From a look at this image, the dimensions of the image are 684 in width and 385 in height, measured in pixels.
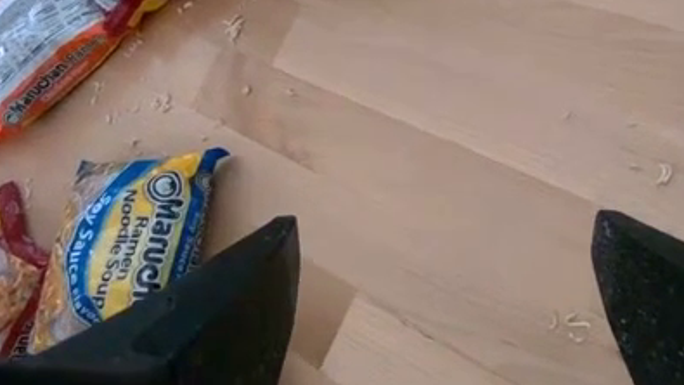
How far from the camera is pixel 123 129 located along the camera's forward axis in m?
0.417

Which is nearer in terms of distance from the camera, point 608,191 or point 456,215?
point 608,191

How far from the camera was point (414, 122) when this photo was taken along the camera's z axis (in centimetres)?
31.1

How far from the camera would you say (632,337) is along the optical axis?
89 mm

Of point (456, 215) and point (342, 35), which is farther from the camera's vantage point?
point (342, 35)

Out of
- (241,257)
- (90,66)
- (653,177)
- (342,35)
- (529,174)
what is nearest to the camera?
(241,257)

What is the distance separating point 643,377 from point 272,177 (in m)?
0.279

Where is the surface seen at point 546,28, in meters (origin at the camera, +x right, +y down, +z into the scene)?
(0.109, -0.087, 0.285)

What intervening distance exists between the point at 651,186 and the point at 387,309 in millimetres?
144

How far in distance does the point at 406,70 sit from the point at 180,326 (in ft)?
0.889

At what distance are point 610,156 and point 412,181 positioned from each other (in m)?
0.102

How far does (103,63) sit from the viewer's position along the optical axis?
44.2 centimetres

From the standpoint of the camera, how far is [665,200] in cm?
24.5

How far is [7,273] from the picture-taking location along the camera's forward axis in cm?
39.9

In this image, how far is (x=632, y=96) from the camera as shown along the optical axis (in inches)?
10.21

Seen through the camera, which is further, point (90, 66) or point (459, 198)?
point (90, 66)

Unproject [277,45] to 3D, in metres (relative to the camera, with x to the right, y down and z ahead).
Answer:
(-0.041, -0.096, 0.367)

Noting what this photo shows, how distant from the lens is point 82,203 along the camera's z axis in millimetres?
362

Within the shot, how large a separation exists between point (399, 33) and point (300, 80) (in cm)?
6.9

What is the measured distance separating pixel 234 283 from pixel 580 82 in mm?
245

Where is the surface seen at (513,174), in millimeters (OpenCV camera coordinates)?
(87, -9, 280)

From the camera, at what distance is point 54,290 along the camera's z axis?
35.6 centimetres

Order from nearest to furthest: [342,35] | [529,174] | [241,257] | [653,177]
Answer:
[241,257], [653,177], [529,174], [342,35]
